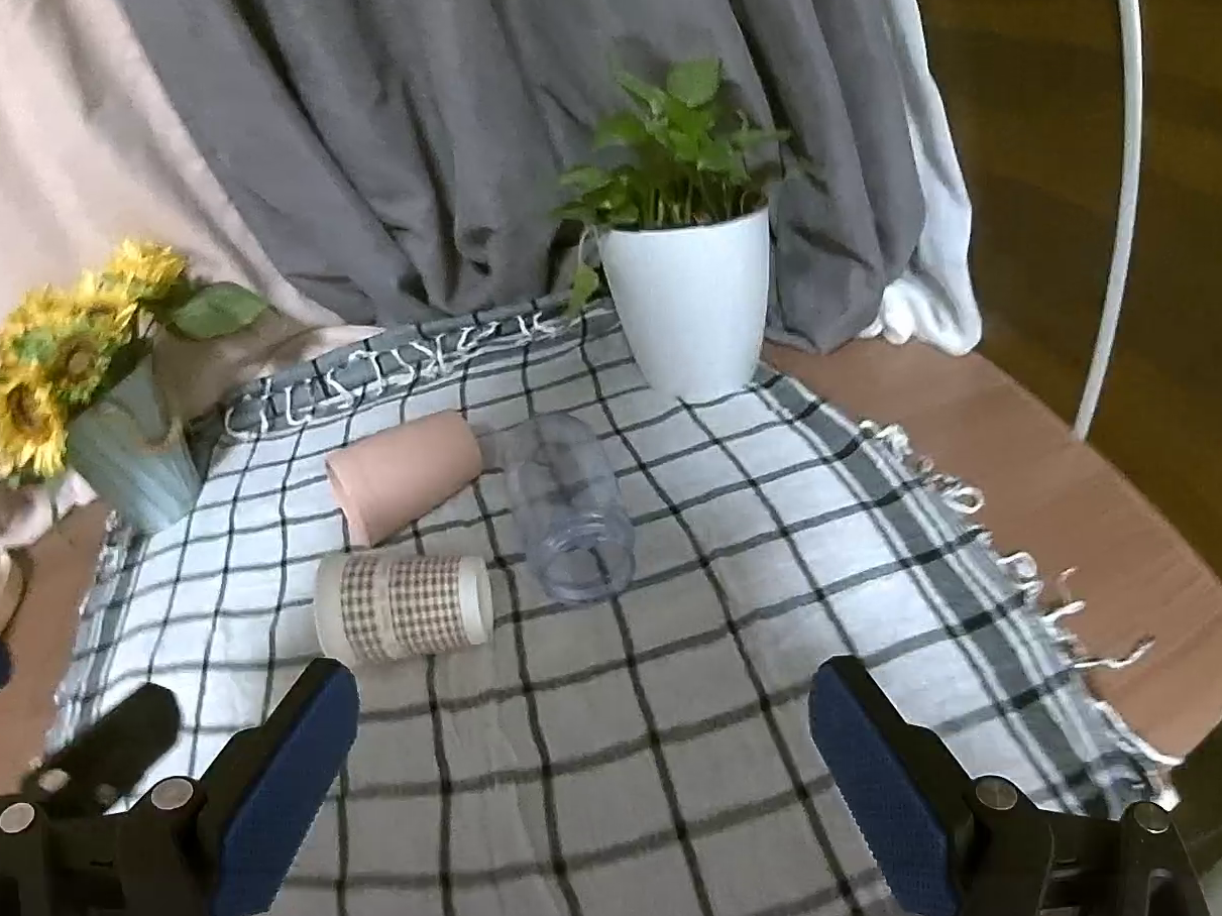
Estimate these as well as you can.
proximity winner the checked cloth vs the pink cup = the checked cloth
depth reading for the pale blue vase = 0.48m
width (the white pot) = 0.12m
